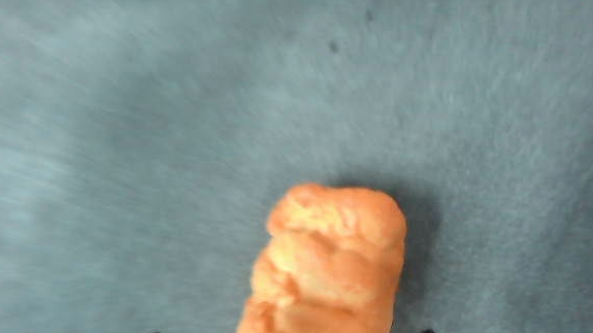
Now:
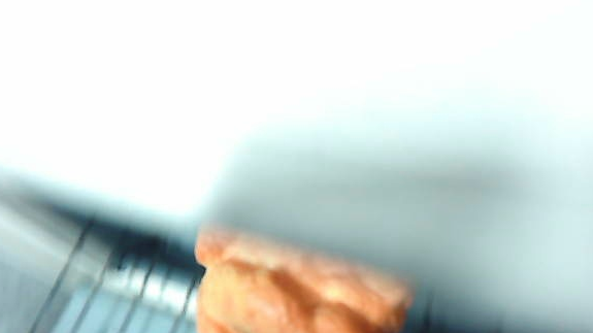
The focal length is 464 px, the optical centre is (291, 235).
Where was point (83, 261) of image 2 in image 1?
out of view
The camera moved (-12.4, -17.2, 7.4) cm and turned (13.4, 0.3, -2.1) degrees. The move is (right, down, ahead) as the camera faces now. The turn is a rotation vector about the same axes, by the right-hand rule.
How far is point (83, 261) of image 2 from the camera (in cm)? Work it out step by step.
Same point in image 1: out of view, so can't triangulate
Depth ≈ 24.1 cm
